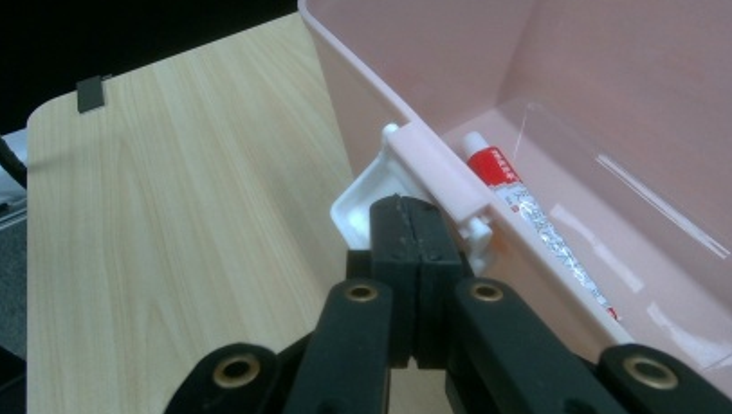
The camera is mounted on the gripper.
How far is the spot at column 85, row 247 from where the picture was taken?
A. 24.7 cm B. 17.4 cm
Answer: A. 24.7 cm
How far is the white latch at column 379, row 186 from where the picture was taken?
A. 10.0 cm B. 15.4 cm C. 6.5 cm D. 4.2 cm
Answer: A. 10.0 cm
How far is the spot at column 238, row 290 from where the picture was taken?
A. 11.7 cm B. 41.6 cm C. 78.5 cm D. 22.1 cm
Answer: D. 22.1 cm
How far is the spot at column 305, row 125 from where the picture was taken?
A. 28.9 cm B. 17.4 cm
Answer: A. 28.9 cm
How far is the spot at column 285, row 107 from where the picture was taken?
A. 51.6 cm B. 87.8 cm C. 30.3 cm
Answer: C. 30.3 cm
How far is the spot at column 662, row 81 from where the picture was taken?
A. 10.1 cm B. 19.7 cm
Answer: B. 19.7 cm
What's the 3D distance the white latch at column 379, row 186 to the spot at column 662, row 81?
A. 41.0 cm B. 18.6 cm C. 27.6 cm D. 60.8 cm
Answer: B. 18.6 cm
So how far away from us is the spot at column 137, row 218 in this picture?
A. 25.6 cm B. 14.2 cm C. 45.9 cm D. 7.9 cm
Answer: A. 25.6 cm
